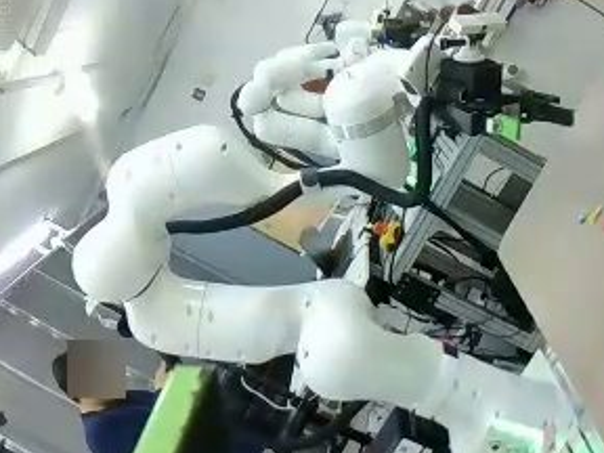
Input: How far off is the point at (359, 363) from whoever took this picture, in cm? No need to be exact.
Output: 100
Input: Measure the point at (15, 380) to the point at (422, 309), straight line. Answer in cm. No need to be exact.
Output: 245
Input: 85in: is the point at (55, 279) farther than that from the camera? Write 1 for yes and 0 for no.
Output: 1
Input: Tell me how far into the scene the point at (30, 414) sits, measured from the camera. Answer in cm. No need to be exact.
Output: 384
